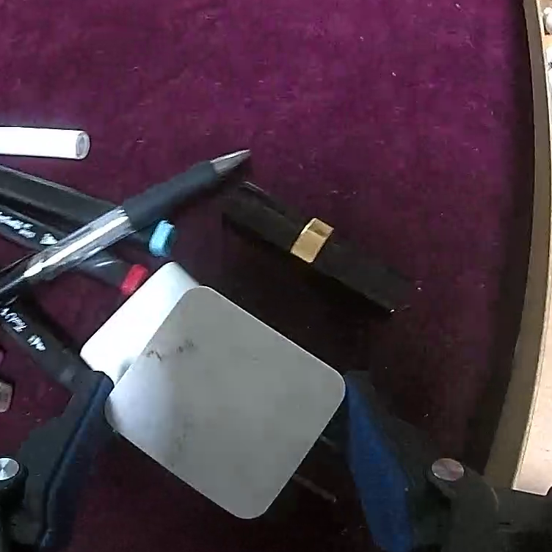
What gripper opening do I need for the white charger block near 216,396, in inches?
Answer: 1.8
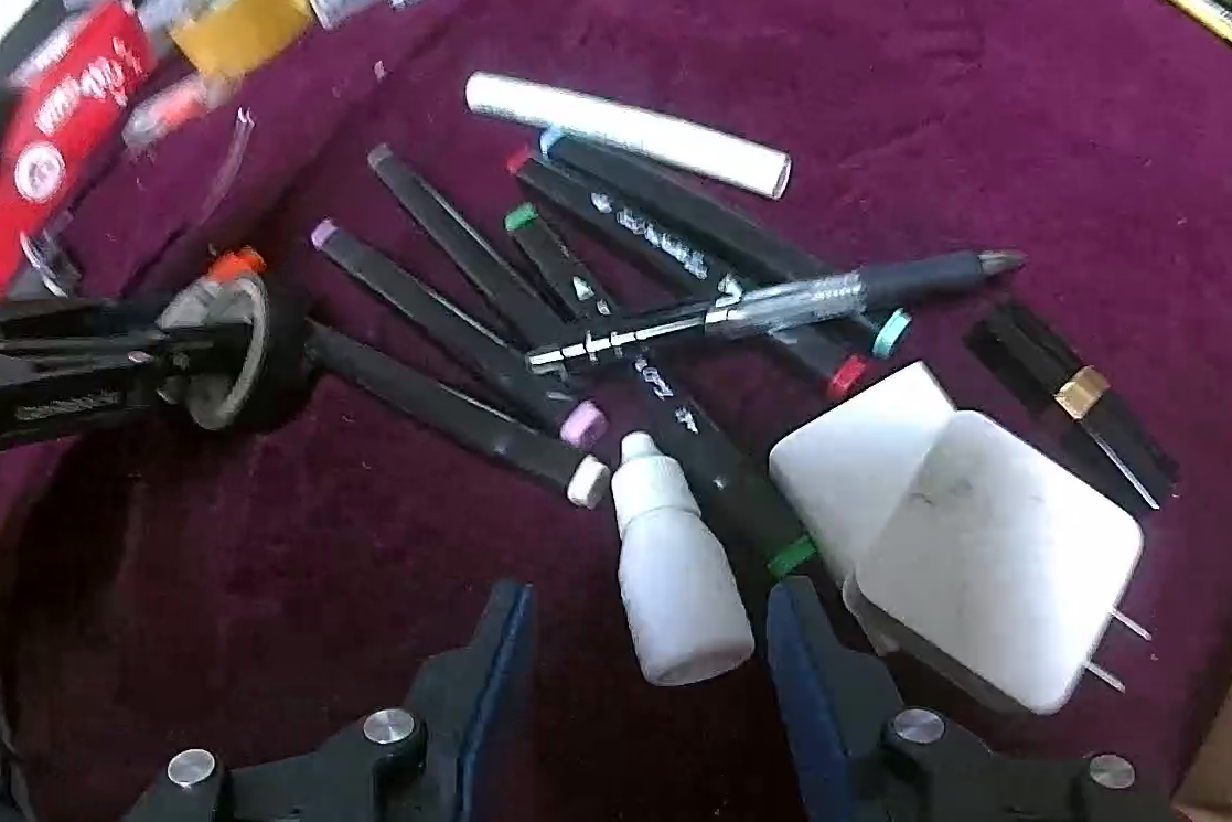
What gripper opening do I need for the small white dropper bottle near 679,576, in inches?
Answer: 1.0
